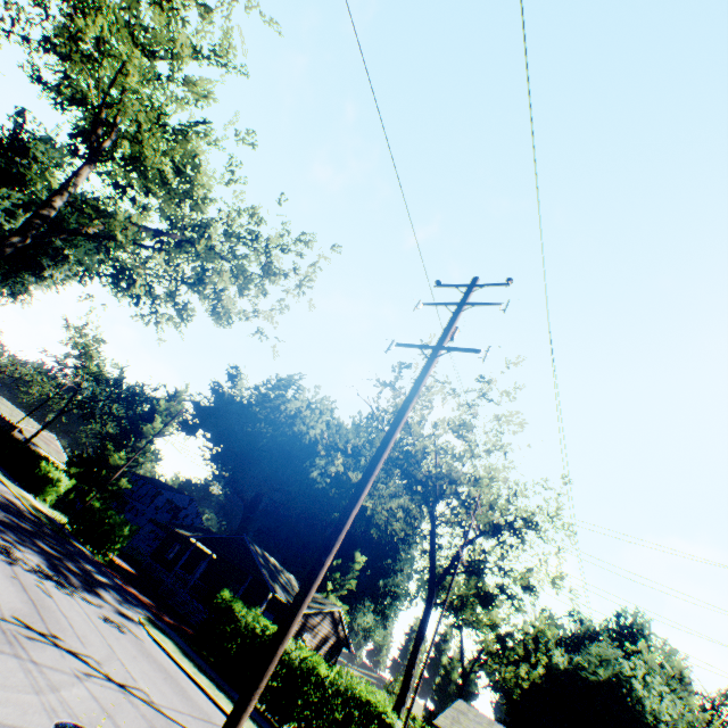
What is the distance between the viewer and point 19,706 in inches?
264

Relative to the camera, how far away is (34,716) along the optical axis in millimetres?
6746

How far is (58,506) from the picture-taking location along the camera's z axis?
132 ft

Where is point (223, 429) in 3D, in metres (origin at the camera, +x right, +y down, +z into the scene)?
(-23.39, 10.89, 60.59)

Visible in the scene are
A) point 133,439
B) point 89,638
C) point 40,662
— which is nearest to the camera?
point 40,662

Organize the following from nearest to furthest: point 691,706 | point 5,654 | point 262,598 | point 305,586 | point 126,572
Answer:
point 305,586 < point 5,654 < point 126,572 < point 262,598 < point 691,706

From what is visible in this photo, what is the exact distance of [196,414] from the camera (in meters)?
65.2

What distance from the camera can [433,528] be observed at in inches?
1262

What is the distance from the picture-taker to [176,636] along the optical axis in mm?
19422

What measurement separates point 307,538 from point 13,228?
51.1 metres

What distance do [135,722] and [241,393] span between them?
221ft

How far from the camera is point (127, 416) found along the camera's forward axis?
45.2 meters

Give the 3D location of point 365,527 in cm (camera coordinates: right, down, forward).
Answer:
(27, 2604, 5806)

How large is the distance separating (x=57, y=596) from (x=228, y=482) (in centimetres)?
4165

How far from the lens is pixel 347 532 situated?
181ft

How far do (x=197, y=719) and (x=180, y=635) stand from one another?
11618mm

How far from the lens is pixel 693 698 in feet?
165

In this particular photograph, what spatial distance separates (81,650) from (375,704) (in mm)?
11631

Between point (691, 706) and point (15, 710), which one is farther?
point (691, 706)

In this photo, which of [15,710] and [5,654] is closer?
[15,710]

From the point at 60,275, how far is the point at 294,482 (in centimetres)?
3908

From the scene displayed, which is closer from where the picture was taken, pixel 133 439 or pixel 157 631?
pixel 157 631

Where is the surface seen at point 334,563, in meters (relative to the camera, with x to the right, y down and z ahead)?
(-4.13, 28.40, 51.78)
